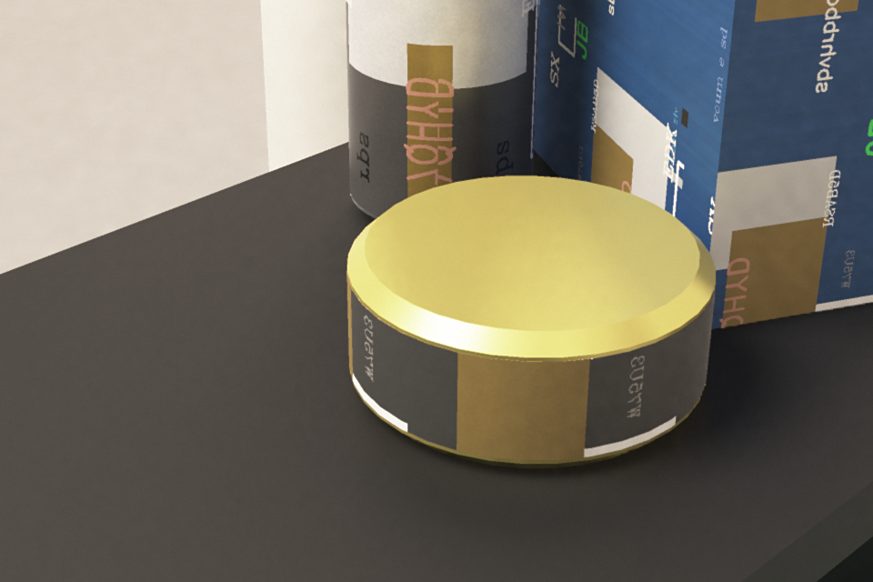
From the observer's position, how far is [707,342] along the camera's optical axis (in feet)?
1.20

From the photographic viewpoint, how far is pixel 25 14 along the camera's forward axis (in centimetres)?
435.7

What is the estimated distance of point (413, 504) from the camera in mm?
340

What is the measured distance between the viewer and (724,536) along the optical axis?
33.1 cm

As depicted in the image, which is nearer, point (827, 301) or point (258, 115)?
point (827, 301)

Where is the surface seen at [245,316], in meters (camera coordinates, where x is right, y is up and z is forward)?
(-0.049, -0.006, 0.409)

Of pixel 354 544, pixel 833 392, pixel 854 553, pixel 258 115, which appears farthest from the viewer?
pixel 258 115

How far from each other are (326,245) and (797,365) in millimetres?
134

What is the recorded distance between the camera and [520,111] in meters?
0.44

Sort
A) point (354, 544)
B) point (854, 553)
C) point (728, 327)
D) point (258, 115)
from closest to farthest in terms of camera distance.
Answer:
point (354, 544)
point (728, 327)
point (854, 553)
point (258, 115)

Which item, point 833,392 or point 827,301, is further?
point 827,301

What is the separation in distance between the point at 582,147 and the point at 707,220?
0.256 ft

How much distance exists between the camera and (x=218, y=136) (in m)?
3.64

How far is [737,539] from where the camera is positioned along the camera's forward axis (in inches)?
12.99

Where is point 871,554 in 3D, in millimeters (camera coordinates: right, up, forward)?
(184, -111, 675)

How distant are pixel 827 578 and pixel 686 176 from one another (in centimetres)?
35.4

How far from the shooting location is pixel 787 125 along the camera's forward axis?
38.1 cm

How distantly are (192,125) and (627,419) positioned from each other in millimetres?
3429

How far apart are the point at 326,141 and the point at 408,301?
0.31 m

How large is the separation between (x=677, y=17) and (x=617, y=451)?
0.11m

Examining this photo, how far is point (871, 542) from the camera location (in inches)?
26.48

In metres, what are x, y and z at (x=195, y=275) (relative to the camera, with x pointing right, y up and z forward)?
(-0.064, 0.004, 0.428)

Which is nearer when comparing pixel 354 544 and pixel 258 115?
pixel 354 544
